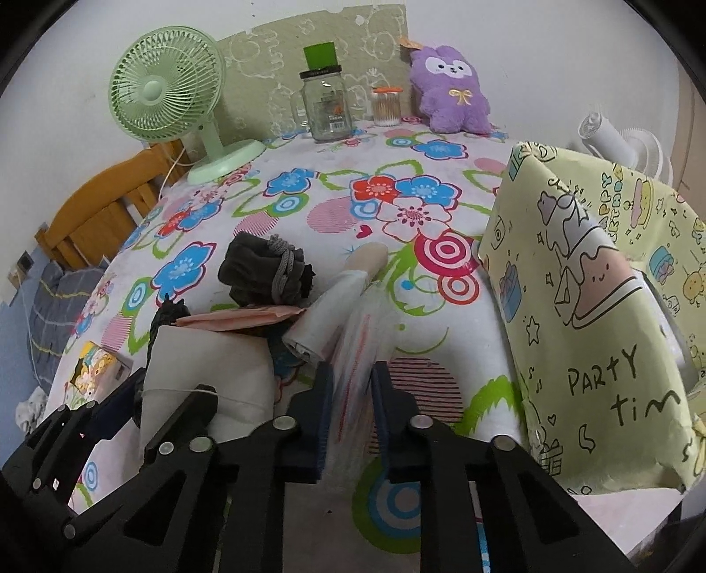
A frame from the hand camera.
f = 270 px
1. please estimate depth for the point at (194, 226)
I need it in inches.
Depth: 12.0 in.
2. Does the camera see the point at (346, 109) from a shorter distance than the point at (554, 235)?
no
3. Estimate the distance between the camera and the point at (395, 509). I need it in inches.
3.9 in.
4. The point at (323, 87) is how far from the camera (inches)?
It's 13.3 in away.
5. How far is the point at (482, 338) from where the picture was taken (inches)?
The camera is 5.9 in from the point at (482, 338).
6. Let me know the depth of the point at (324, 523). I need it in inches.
That's 3.9 in.
